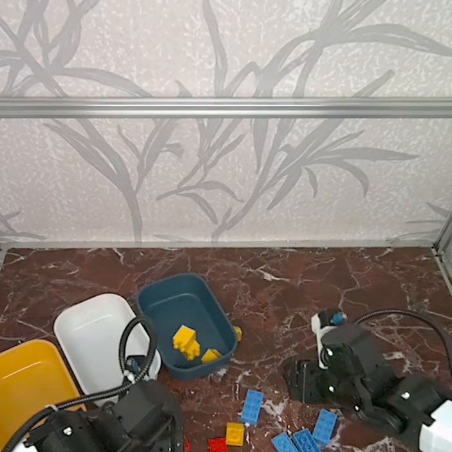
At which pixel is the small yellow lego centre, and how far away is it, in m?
(234, 436), 0.894 m
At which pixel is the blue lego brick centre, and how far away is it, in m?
(253, 407), 0.935 m
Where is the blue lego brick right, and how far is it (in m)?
(324, 429), 0.903 m
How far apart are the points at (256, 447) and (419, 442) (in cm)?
39.2
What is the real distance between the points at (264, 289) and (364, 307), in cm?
23.5
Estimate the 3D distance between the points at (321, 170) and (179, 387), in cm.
59.5
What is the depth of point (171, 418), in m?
0.568
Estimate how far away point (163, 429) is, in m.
0.578
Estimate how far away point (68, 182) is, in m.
1.124
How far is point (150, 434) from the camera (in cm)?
56.7
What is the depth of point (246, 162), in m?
1.087
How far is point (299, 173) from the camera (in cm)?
112.1
